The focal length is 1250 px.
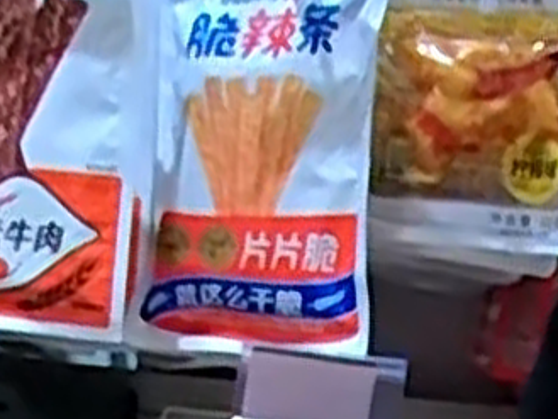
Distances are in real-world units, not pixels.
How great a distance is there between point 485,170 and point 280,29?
0.441 ft

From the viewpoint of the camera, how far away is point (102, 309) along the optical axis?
0.644 m

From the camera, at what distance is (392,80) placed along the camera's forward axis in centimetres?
67.7

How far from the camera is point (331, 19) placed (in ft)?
2.232

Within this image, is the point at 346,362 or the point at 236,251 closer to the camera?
the point at 346,362

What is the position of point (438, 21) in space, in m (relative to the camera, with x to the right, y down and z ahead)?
(0.087, -0.102, 0.683)

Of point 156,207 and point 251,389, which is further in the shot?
point 156,207

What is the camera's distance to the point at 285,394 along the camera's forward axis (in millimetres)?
603

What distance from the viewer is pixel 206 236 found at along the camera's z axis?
2.214 ft

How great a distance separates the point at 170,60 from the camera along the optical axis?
718mm

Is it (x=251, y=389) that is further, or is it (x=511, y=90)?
(x=511, y=90)

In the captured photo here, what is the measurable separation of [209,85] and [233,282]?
4.33 inches

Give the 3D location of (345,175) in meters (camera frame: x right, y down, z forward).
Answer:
(0.035, -0.018, 0.662)

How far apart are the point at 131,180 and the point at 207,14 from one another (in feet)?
0.393

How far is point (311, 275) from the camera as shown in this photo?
662mm

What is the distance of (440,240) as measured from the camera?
680mm

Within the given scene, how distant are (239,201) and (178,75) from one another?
0.312 ft

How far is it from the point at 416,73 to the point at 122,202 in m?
0.175

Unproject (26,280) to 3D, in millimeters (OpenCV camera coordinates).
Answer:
(-131, 37, 651)

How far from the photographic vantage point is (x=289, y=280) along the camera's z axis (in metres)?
0.663

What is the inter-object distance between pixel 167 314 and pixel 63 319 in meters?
0.074
